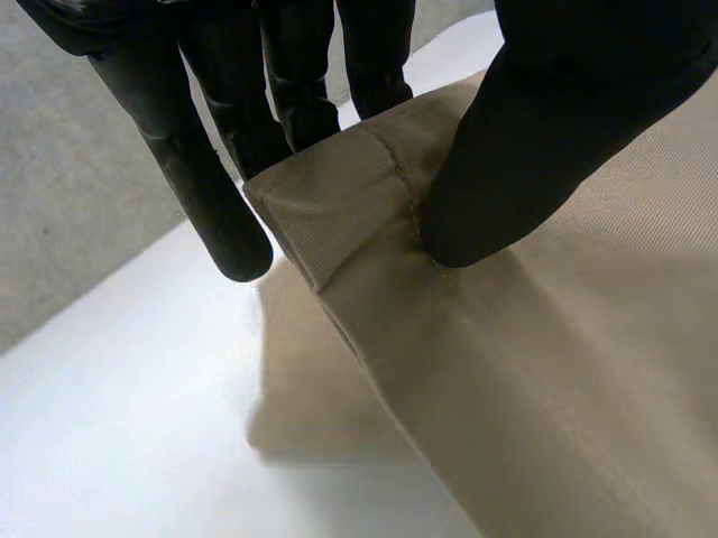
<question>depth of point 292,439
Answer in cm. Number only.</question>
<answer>27.6</answer>
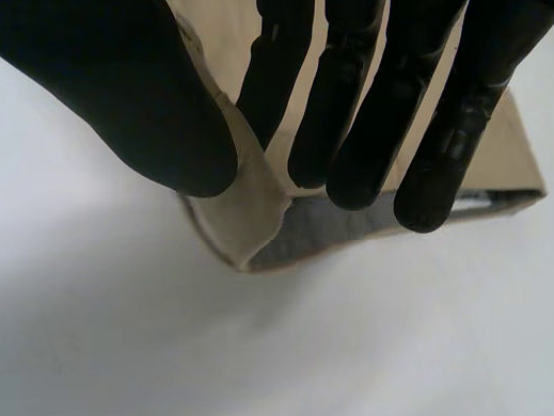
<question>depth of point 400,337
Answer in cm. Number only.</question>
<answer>27.2</answer>
